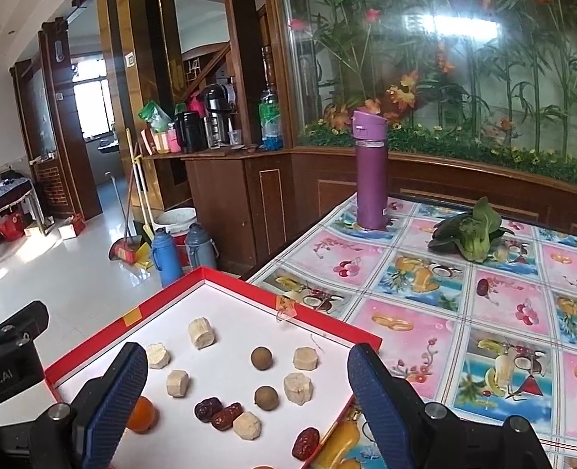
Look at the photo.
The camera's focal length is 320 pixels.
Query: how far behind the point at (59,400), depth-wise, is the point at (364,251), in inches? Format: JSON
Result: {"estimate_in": 12.0}
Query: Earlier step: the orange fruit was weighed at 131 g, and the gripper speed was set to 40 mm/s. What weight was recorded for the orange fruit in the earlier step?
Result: The recorded weight of the orange fruit was 131 g.
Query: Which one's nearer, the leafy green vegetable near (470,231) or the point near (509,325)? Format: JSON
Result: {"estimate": "point near (509,325)"}
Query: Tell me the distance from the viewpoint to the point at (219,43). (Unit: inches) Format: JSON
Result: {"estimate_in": 188.7}
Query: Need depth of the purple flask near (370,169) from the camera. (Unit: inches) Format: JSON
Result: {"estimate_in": 22.3}
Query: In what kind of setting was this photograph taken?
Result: An indoor room with wooden furnishings
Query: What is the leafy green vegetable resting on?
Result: The table with the patterned covering
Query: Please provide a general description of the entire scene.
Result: A shallow white box with a red rim holds an orange fruit, wrinkled dark red fruits, round brown items and pale chunks. Beside it, a purple flask and a leafy green vegetable stand on a table with a colourful printed covering. Behind them are dark wooden cabinets, a glass panel with decorative plants, and a bright window in the distance.
